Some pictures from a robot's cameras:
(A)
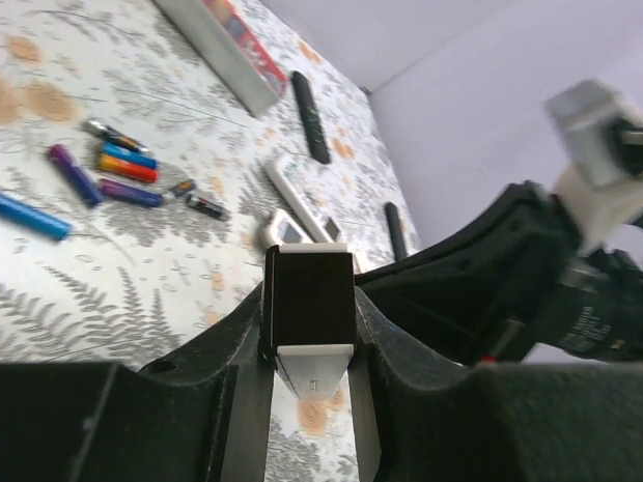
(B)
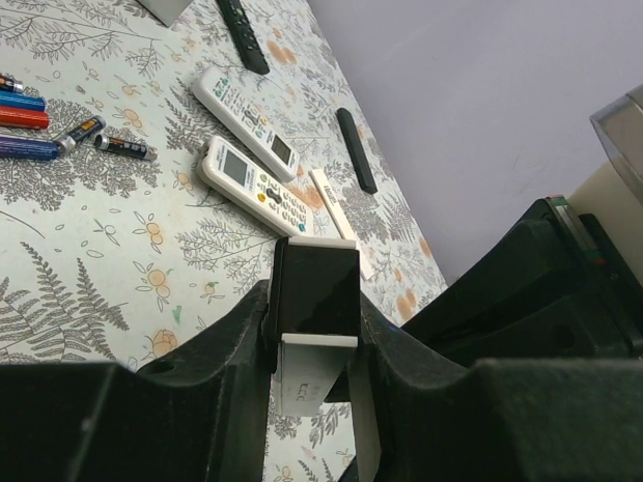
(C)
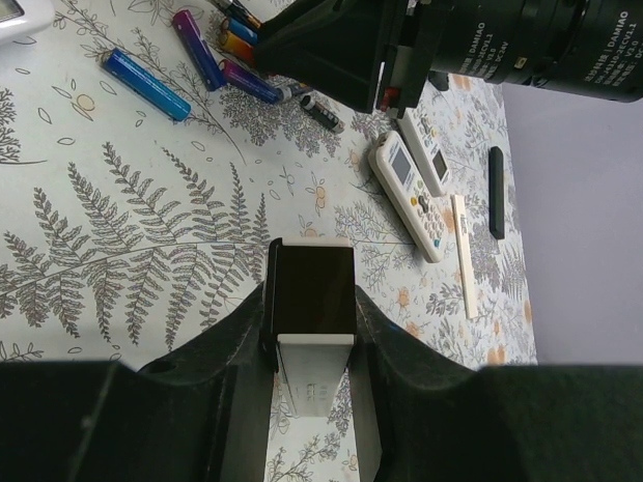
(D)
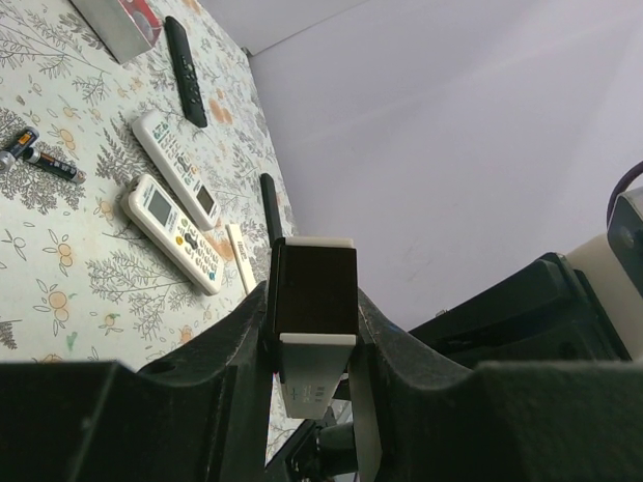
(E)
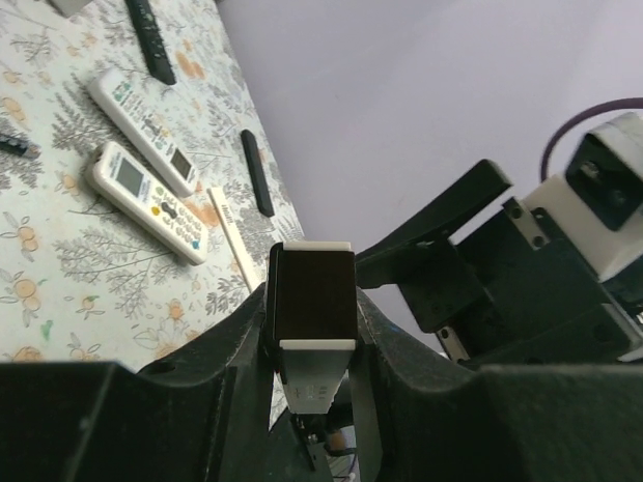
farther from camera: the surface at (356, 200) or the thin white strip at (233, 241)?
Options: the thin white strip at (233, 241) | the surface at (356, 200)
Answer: the surface at (356, 200)
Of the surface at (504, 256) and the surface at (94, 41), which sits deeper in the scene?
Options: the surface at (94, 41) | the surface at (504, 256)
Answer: the surface at (94, 41)
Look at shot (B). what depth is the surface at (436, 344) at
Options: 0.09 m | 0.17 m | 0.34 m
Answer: 0.17 m
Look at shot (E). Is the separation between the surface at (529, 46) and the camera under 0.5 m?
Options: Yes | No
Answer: No
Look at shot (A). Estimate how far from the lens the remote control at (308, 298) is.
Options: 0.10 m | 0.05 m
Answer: 0.10 m
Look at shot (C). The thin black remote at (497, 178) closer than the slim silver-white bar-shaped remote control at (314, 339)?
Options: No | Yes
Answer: No
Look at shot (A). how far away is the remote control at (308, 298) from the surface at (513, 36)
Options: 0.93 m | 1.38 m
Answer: 0.93 m
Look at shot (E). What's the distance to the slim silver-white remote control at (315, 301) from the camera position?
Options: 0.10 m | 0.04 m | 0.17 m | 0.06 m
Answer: 0.10 m
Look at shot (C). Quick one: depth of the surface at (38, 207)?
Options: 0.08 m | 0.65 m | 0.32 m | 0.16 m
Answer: 0.16 m
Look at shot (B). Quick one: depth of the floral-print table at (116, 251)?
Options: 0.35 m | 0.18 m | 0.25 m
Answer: 0.25 m
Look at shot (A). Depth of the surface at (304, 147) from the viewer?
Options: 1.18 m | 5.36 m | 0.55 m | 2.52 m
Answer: 0.55 m
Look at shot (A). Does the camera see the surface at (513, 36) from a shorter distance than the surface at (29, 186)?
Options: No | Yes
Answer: No
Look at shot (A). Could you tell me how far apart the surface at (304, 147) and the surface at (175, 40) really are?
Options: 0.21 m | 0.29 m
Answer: 0.21 m
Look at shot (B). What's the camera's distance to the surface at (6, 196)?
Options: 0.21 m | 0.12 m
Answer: 0.21 m
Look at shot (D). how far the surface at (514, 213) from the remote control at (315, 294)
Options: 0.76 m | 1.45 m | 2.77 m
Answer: 0.76 m
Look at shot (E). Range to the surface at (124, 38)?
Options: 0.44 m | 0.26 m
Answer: 0.44 m
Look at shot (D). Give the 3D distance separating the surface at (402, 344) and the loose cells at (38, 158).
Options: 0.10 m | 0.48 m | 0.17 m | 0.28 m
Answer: 0.28 m
